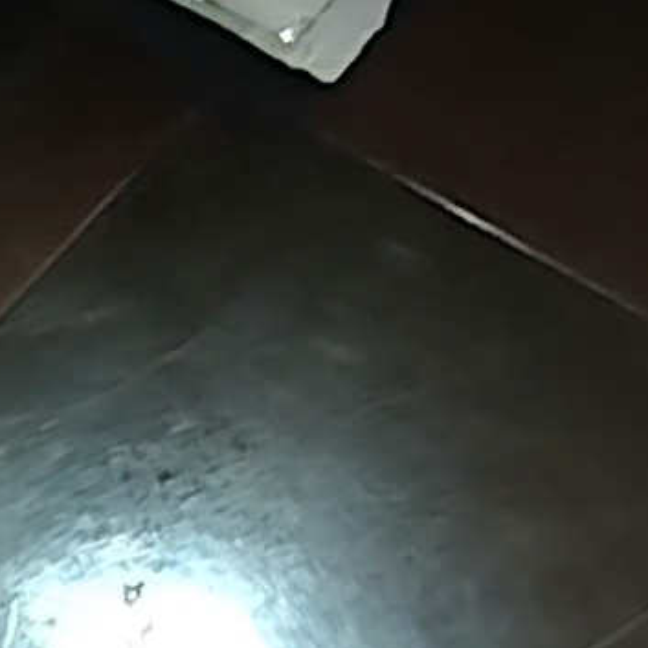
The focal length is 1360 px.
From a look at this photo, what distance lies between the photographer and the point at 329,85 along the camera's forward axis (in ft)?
2.30

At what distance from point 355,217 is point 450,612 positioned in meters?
0.21

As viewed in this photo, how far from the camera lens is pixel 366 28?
726 millimetres

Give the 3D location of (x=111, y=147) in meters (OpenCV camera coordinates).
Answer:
(-0.107, -0.088, 0.678)

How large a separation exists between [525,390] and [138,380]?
0.578ft

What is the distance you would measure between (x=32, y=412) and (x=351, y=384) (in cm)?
14.4

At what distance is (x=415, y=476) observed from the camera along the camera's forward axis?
0.60 metres

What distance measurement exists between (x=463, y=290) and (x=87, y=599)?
23.1 centimetres

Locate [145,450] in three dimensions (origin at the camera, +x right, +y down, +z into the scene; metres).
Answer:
(-0.078, 0.055, 0.596)

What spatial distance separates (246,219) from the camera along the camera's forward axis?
0.67 meters

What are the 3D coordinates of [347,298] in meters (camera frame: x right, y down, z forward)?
(0.011, -0.012, 0.655)

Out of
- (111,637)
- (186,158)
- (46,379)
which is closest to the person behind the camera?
(111,637)

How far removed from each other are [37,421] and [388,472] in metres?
0.16

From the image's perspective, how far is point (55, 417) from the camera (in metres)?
0.60

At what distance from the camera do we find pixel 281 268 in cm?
66.0

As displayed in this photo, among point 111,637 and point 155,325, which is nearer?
point 111,637

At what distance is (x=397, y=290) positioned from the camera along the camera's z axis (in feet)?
2.16

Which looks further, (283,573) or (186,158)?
(186,158)

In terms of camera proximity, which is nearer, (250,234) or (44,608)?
(44,608)

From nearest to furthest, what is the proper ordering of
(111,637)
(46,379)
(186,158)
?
1. (111,637)
2. (46,379)
3. (186,158)

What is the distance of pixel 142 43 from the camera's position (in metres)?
0.70

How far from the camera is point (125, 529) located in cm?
57.7

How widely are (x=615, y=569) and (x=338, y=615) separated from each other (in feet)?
0.40
